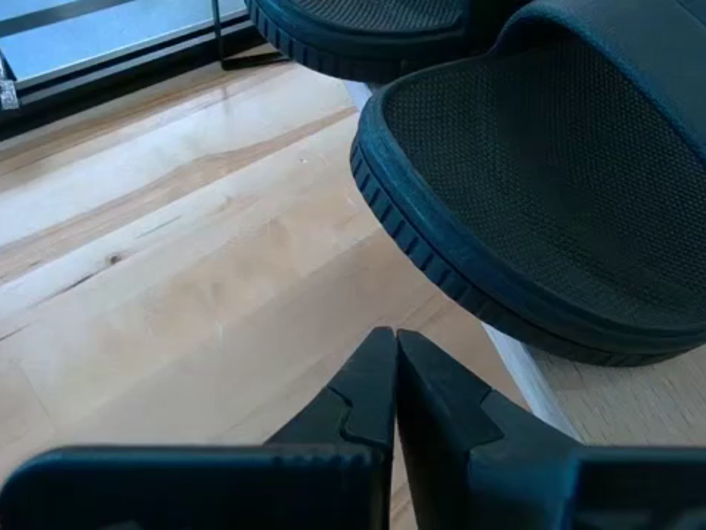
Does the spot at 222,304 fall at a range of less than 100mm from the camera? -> No.
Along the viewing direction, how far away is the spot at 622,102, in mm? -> 131
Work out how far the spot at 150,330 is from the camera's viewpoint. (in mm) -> 255
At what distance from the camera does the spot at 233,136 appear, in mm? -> 328
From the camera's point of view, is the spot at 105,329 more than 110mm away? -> Yes.
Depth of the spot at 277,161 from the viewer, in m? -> 0.324
